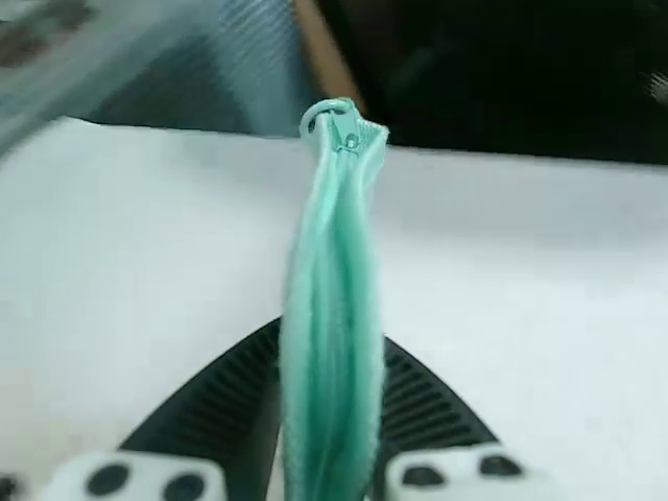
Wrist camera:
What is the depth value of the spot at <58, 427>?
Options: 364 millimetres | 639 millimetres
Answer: 364 millimetres
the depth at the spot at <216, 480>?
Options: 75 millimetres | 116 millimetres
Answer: 75 millimetres
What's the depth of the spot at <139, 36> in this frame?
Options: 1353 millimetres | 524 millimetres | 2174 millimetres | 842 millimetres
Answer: 842 millimetres
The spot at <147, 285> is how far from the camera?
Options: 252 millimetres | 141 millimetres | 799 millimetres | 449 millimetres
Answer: 449 millimetres
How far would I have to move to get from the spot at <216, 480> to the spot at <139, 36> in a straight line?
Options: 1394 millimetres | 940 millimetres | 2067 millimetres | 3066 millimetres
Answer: 940 millimetres
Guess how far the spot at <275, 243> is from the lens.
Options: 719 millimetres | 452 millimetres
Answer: 452 millimetres
